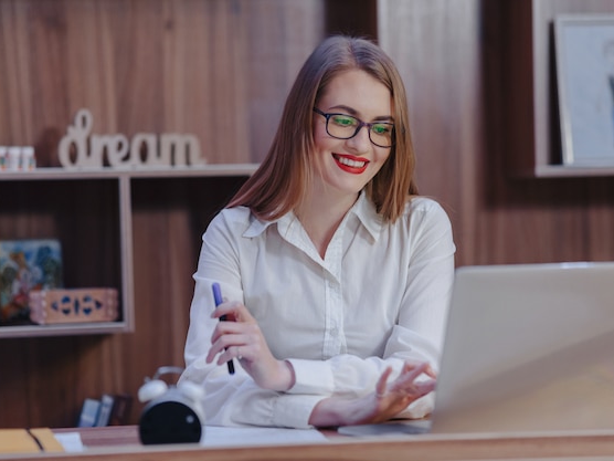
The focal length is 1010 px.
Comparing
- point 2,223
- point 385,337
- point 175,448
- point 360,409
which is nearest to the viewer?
point 175,448

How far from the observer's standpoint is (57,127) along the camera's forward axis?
3.14 m

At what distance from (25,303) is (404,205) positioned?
1.51 meters

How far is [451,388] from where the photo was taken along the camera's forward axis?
126 cm

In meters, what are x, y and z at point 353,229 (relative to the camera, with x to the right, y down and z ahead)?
(0.09, 0.00, 2.00)

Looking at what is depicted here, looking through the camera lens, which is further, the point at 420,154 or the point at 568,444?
the point at 420,154

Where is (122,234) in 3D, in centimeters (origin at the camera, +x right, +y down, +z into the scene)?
(-54, 1, 298)

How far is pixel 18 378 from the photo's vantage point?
3176mm

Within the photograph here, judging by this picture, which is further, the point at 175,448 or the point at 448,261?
the point at 448,261

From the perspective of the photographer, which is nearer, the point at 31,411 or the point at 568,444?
the point at 568,444

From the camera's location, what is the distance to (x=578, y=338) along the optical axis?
4.18 ft

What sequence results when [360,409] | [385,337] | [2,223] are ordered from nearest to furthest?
[360,409] → [385,337] → [2,223]

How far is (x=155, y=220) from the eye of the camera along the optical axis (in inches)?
127

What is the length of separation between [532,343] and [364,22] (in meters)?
2.14

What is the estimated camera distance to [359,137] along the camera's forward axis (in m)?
1.88

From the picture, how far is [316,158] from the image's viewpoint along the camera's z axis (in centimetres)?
193

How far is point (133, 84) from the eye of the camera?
3183 millimetres

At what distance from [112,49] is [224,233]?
1.42m

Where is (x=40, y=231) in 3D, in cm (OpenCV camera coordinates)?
(-83, 0, 315)

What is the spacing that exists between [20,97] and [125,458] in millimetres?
2182

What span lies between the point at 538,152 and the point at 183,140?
1.09 meters

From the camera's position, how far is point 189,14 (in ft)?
10.5

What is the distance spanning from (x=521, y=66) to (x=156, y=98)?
1.16 meters
